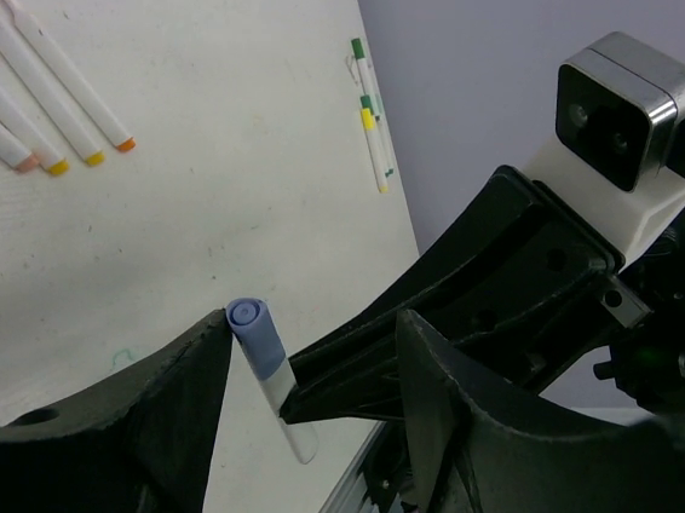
* **gap fingertips the white pen at (26, 21) (cm):** 25.9
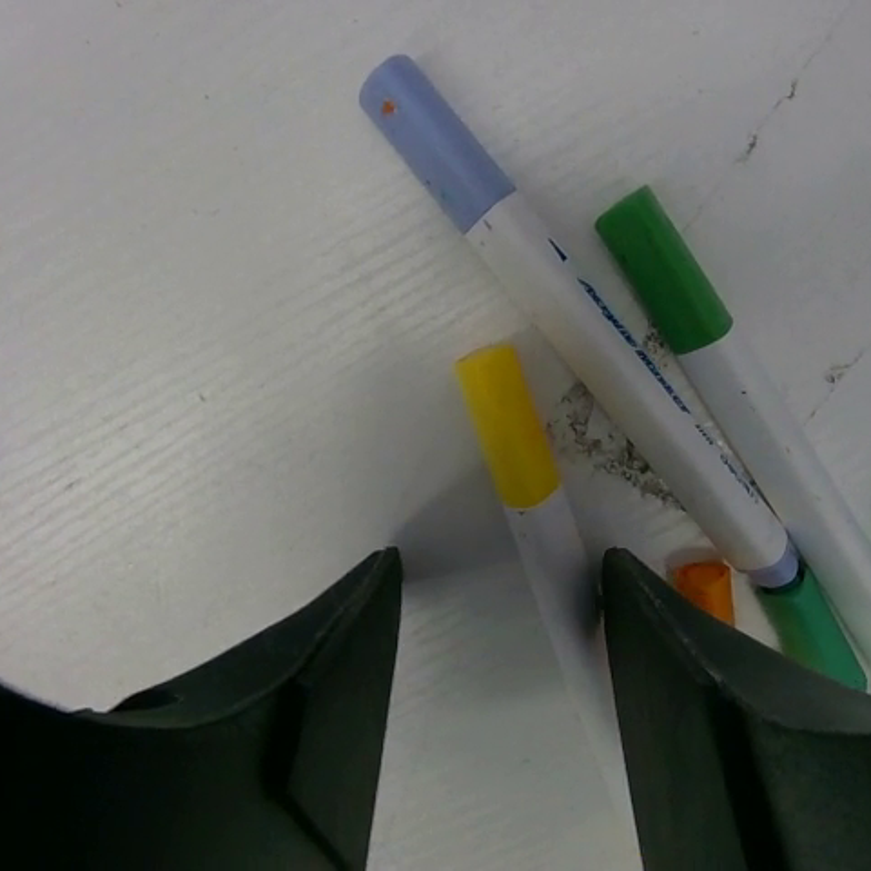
* **gap fingertips the green cap at (692, 318) (cm):** 5.8
